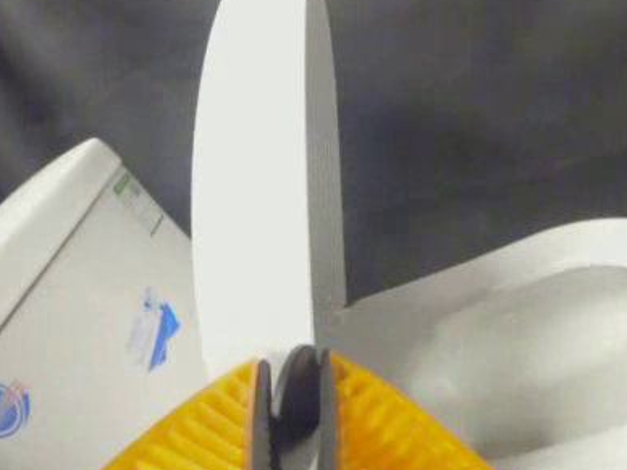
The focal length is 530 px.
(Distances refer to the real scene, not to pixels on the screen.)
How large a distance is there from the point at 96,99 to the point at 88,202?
1.217 ft

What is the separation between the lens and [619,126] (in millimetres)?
685

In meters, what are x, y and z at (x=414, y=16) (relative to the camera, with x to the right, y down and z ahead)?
(0.134, -0.318, 0.620)

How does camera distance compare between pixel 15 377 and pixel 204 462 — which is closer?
pixel 204 462

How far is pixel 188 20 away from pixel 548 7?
1.600 ft

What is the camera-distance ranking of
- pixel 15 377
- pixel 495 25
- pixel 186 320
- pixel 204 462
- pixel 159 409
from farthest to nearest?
pixel 495 25, pixel 186 320, pixel 159 409, pixel 15 377, pixel 204 462

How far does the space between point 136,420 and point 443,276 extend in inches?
14.00

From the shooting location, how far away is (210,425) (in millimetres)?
110

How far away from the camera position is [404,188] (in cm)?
77.3

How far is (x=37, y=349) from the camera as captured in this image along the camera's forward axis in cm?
30.3

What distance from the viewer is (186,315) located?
476mm

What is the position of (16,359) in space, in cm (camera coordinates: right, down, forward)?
(-18.0, 9.5, 28.4)

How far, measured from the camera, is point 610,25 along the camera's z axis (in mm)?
596

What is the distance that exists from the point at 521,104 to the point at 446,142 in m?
0.125

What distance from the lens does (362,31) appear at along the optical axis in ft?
2.085

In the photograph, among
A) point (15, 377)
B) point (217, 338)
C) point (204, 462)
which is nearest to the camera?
point (204, 462)

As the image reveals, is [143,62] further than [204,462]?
Yes

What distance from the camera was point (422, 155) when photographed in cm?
74.0

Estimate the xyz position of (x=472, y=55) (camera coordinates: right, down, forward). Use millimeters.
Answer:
(216, -268, 645)

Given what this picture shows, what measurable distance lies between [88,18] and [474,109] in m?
0.561

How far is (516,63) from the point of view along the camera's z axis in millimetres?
648

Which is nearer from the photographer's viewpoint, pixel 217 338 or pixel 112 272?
pixel 217 338

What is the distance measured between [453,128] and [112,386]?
22.71 inches
